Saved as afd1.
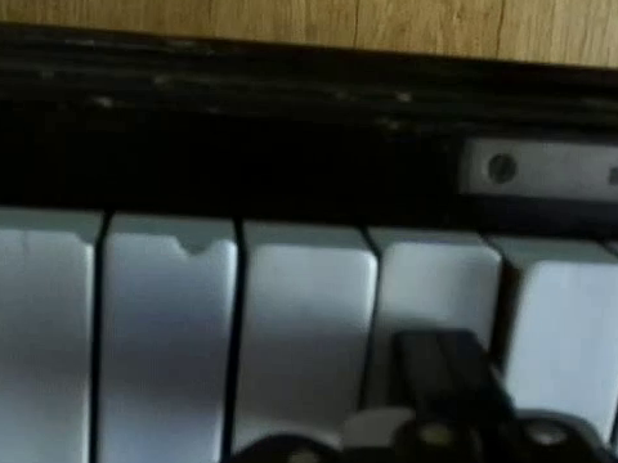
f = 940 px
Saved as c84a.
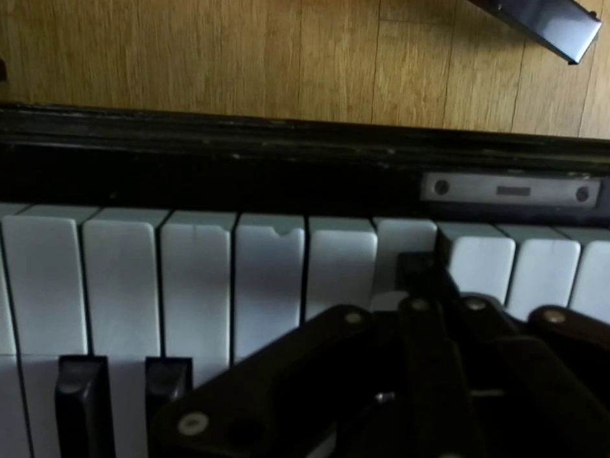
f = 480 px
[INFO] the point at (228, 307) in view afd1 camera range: 160 mm
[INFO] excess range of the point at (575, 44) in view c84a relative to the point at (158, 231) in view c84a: 600 mm
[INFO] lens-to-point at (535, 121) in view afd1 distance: 183 mm
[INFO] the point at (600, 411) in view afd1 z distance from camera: 174 mm
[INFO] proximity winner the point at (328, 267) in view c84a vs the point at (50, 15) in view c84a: The point at (328, 267) in view c84a
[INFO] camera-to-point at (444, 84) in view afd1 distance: 197 mm
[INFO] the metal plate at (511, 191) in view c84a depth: 173 mm
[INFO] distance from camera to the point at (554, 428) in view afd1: 130 mm
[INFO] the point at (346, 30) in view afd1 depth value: 901 mm
